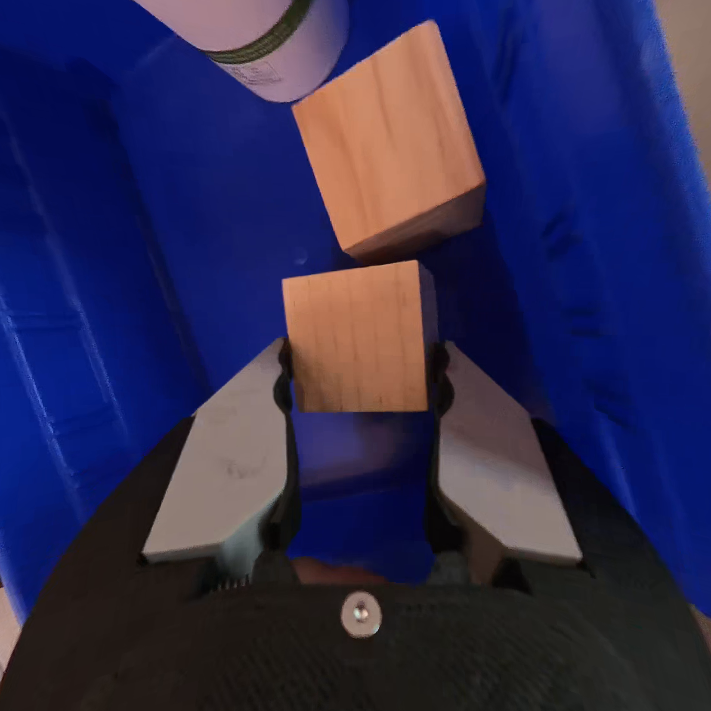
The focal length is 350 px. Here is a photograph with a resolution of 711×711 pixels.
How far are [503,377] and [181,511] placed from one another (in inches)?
5.31

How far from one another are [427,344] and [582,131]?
6.8 cm

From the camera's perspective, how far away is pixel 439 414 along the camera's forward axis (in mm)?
114

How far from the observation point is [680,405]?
0.210 ft

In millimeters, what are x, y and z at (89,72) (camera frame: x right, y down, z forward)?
(-142, -151, 200)

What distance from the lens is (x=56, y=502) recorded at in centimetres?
14.1

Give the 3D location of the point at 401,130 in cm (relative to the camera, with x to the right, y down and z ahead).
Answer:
(1.5, -6.9, 11.1)

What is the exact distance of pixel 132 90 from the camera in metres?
0.208

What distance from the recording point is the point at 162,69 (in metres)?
0.200

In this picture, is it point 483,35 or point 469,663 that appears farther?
point 483,35

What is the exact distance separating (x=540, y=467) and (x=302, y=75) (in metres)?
0.182

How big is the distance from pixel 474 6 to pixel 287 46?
0.077m

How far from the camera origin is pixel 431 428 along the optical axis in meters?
0.169

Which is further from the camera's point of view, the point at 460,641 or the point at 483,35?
the point at 483,35

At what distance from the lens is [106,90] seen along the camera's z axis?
210mm

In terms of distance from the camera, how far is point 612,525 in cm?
6.3

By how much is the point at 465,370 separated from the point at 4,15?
0.827 feet

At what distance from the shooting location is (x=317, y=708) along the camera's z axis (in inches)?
1.55

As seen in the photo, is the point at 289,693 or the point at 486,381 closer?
the point at 289,693

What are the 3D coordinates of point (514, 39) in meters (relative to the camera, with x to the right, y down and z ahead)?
(0.038, -0.073, 0.084)

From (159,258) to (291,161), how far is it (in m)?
0.100
